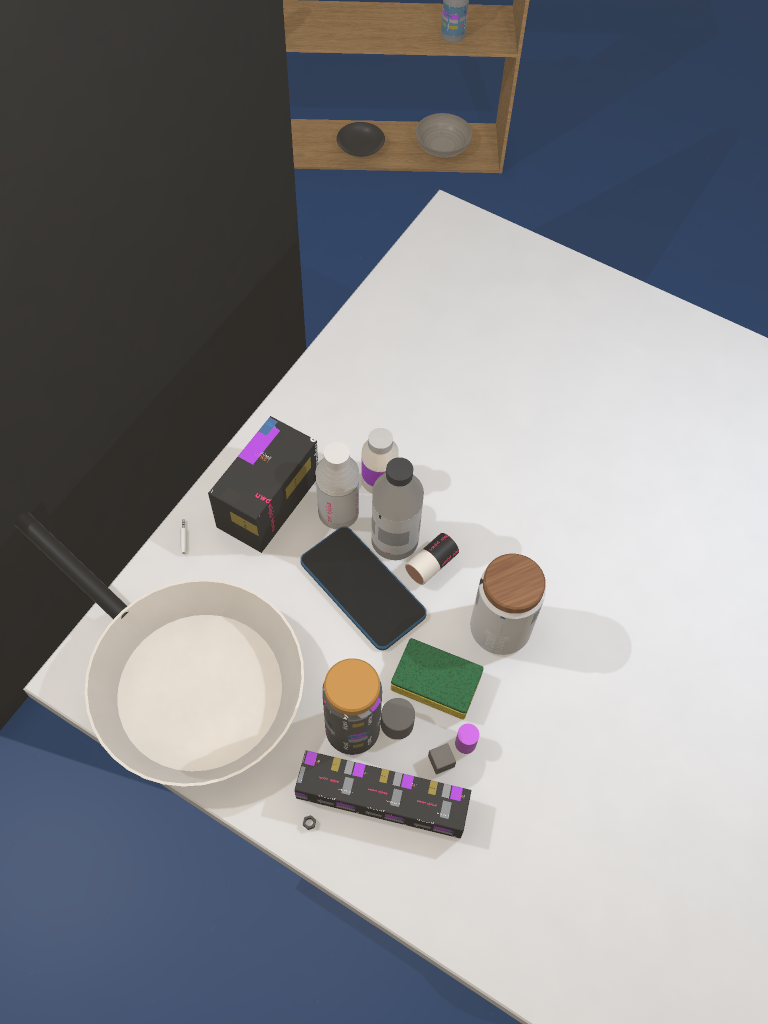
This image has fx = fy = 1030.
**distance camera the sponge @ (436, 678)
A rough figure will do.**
Roughly 4 feet from the viewpoint.

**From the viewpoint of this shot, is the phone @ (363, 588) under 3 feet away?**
No

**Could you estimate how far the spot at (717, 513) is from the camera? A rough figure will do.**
4 feet.

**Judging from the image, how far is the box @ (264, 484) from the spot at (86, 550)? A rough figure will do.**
Around 2 feet.

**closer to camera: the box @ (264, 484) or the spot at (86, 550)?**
The box @ (264, 484) is closest.

